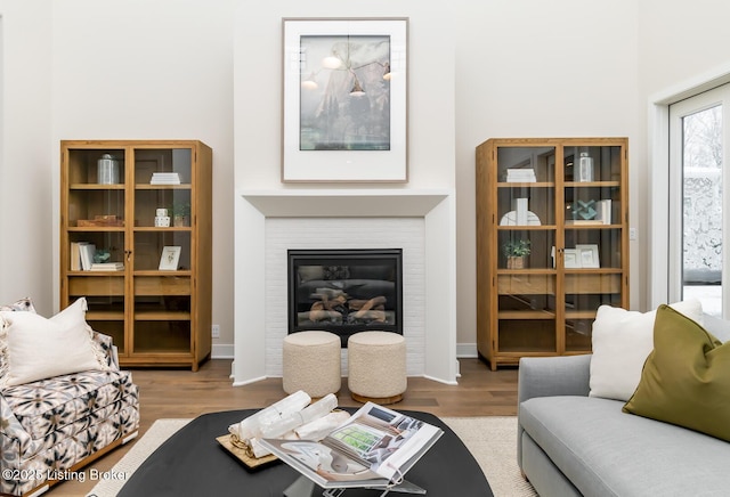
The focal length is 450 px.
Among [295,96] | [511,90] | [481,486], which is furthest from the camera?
[511,90]

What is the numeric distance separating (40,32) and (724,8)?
5189 mm

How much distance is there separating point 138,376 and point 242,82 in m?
2.42

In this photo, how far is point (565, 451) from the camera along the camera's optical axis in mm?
1590

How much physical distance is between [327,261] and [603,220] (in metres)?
2.31

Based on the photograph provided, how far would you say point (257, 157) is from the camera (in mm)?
3473

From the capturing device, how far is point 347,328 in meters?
3.60

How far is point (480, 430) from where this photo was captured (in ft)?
8.50

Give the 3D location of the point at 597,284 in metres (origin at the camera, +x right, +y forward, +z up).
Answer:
(1.94, 3.77, -0.30)

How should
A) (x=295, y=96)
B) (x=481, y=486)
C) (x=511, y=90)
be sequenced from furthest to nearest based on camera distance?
1. (x=511, y=90)
2. (x=295, y=96)
3. (x=481, y=486)

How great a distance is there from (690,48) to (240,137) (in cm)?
340

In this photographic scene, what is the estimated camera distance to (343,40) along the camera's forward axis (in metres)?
3.44

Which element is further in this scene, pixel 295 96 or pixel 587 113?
pixel 587 113

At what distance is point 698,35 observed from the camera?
3219mm

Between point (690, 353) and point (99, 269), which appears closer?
point (690, 353)

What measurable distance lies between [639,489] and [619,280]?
9.31 feet

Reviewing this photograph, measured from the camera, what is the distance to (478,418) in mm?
2748

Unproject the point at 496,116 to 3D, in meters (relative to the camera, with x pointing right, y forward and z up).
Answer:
(1.19, 4.09, 1.19)

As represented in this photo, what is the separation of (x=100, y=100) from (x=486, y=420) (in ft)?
13.4

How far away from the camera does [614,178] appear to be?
372cm

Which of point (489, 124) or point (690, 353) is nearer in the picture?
point (690, 353)

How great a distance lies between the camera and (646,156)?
3912 mm

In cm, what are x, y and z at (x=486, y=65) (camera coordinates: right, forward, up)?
(110, 407, 165)
